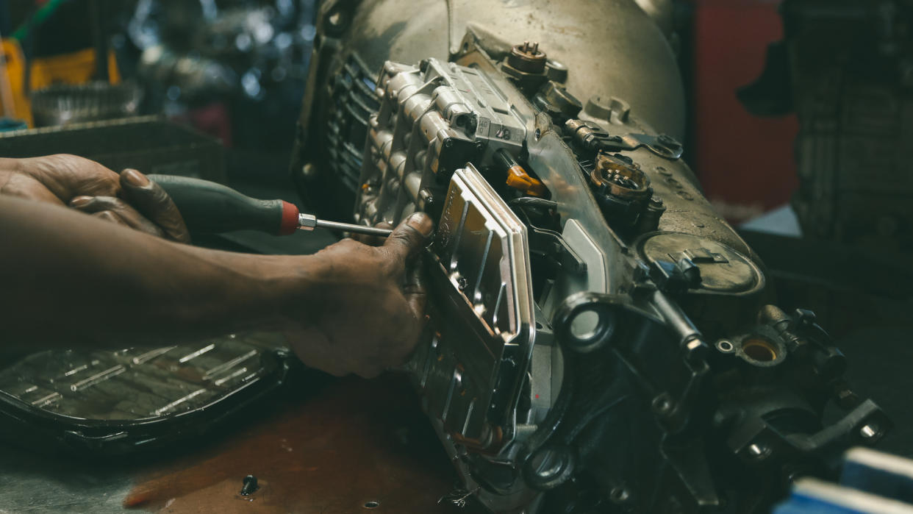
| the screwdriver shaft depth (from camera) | 33.7 inches |
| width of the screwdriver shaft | 0.2 inches |
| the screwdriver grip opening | 1.0 inches |
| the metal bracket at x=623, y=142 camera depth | 32.8 inches |
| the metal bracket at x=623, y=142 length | 3.5 inches |
